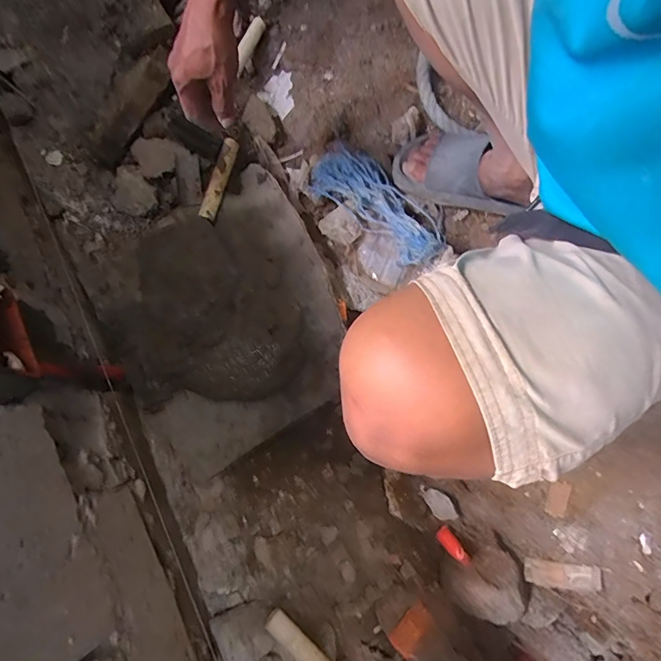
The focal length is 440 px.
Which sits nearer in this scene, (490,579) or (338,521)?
(490,579)

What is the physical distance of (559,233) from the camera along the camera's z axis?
377 millimetres

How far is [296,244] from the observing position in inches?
27.52

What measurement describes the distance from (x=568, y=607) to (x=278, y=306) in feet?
1.901

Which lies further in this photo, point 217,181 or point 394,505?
point 217,181

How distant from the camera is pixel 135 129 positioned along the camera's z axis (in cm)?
77.1

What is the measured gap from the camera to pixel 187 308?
640 millimetres

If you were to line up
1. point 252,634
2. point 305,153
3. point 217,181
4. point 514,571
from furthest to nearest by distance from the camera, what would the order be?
point 305,153
point 217,181
point 514,571
point 252,634

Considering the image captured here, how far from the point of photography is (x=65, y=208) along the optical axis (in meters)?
0.743

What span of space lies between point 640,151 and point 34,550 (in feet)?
1.625

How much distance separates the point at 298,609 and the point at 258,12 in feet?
3.331

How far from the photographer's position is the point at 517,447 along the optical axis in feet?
0.885

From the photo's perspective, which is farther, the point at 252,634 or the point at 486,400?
the point at 252,634

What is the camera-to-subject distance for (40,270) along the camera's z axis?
1.933ft

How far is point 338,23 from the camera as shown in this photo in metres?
0.808

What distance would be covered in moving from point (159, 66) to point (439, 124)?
1.639ft

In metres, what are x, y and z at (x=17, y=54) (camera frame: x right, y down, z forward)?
(-0.547, -0.481, 0.763)

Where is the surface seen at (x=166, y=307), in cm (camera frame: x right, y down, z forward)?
(-24.0, -3.4, 63.8)

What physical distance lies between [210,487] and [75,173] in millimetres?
571

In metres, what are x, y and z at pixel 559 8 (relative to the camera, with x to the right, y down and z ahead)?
(0.136, -0.192, 0.260)

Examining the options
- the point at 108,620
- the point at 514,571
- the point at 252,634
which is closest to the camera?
the point at 108,620

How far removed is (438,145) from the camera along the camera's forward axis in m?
0.699

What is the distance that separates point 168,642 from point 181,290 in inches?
16.89
